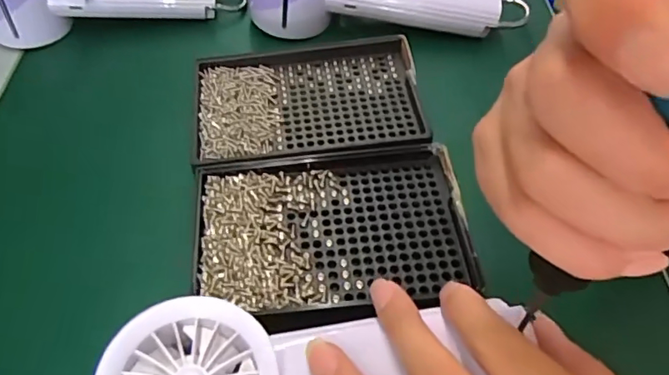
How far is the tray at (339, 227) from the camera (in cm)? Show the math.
Edge pixels: (195, 260), (468, 227)
Actual span ≈ 14.0 cm
Span in the image = √((468 - 195)² + (260 - 227)²) = 275 px
Focal length ≈ 530 px
Distance = focal length × actual span / span in the image = 530 × 14.0 / 275 = 27.0 cm
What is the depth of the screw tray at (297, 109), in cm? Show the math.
Edge pixels: (196, 117), (417, 88)
Actual span ≈ 13.8 cm
Span in the image = √((417 - 196)² + (117 - 88)²) = 223 px
Distance = focal length × actual span / span in the image = 530 × 13.8 / 223 = 32.8 cm
